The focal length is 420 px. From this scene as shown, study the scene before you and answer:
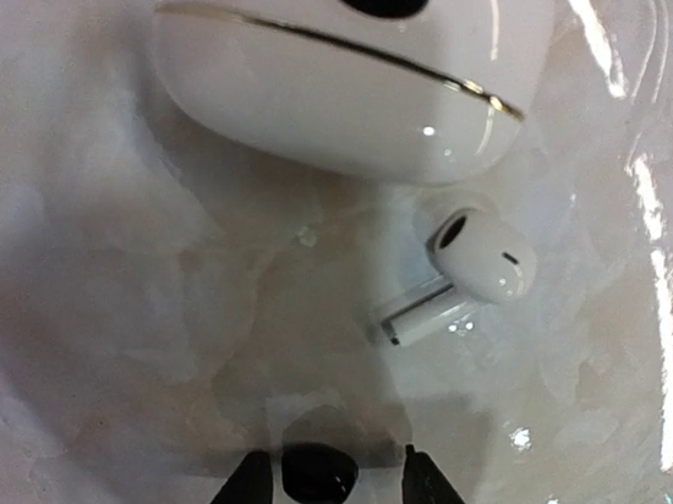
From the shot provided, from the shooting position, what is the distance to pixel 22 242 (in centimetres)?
6.9

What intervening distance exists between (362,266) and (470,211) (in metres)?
0.022

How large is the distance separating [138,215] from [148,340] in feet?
0.087

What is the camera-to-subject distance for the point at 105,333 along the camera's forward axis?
78mm

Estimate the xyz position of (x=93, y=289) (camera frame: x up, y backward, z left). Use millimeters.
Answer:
(-7, -74, 49)

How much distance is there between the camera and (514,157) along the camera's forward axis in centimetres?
7.2

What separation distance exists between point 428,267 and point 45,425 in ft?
0.343

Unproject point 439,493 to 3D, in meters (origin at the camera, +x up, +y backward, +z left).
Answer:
(-0.048, -0.072, -0.021)

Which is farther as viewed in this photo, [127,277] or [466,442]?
[466,442]

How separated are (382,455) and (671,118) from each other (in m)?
0.107

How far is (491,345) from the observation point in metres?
0.086

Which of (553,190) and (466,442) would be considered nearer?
(553,190)

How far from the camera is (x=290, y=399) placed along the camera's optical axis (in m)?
0.087

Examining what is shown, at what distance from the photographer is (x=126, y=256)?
72mm

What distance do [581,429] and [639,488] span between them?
0.247ft

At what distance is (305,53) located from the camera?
0.041 m

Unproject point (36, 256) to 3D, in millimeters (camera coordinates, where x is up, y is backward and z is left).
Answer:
(-1, -70, 62)

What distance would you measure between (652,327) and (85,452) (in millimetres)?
159

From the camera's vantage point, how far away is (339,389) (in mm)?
87

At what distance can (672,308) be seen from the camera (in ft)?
0.295

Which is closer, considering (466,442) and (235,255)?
(235,255)
